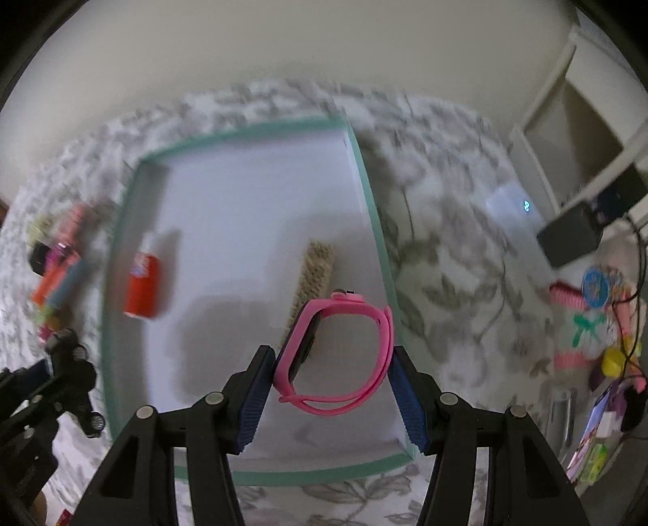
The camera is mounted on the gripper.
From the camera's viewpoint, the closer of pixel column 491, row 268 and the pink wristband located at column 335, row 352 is the pink wristband located at column 335, row 352.
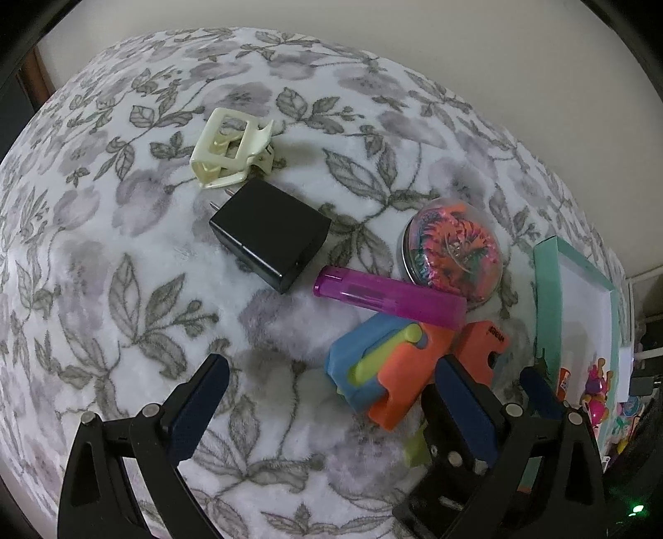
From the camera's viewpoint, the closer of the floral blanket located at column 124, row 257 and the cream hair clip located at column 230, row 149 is the floral blanket.
